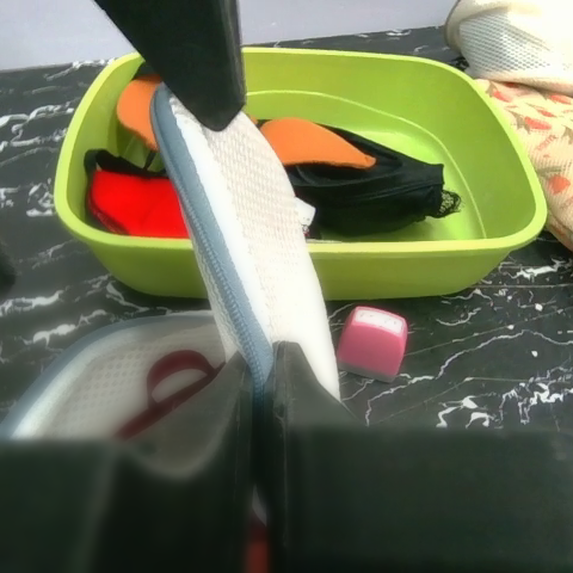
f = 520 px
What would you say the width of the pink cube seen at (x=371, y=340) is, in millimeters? It measures about 42mm.
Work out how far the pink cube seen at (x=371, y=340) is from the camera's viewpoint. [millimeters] Estimated at 331mm.
